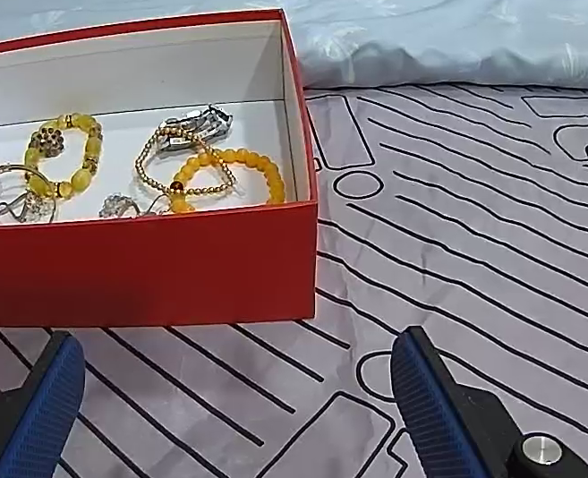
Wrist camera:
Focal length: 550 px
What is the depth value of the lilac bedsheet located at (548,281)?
about 24.9 cm

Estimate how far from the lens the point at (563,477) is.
about 7.0 cm

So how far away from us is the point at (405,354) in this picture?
about 11.0 cm

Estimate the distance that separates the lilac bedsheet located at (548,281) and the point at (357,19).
about 22.7 cm

